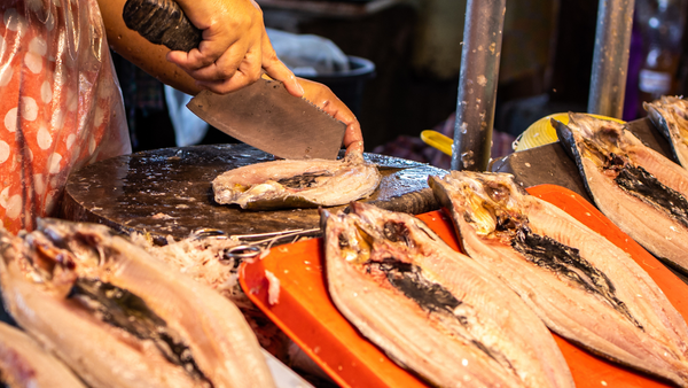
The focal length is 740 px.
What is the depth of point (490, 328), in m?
0.653
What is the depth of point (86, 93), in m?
0.958
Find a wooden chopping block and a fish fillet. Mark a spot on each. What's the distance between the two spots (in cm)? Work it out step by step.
Wooden chopping block: pixel (190, 196), depth ≈ 86.1 cm
Fish fillet: pixel (297, 184), depth ≈ 89.4 cm
Difference in the image plane ≈ 12.3 cm
Depth difference = 89.4 - 86.1 = 3.3 cm
Straight-line distance = √(difference in the image plane² + depth difference²) = √(12.3² + 3.3²) = 12.7 cm
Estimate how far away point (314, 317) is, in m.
0.618
